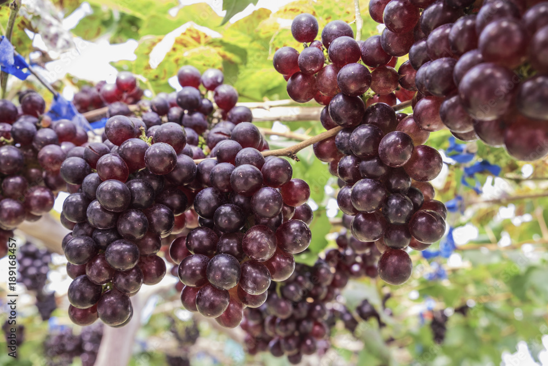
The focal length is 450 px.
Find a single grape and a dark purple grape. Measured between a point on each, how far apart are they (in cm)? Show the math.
Single grape: pixel (395, 266), depth ≈ 25.0 cm
Dark purple grape: pixel (487, 91), depth ≈ 17.2 cm
Gap across the image ≈ 8.3 cm
Depth gap = 25.0 - 17.2 = 7.8 cm
Straight-line distance = sqrt(gap across the image^2 + depth gap^2) = sqrt(8.3^2 + 7.8^2) = 11.4 cm
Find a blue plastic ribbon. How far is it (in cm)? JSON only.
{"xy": [67, 112], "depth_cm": 38.1}
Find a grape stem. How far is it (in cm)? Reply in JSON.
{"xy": [310, 140], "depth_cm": 26.2}
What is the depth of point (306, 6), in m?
0.388
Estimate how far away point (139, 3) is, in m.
0.508
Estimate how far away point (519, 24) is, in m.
0.171
